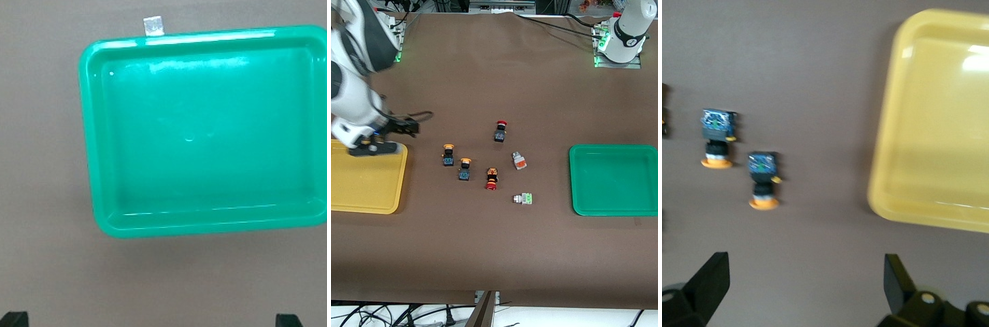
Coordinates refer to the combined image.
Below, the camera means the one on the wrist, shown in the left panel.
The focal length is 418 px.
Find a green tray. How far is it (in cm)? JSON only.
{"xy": [209, 129], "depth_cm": 57.2}
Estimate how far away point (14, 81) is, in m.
0.562
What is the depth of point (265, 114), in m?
0.568
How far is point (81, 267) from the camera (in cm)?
60.6
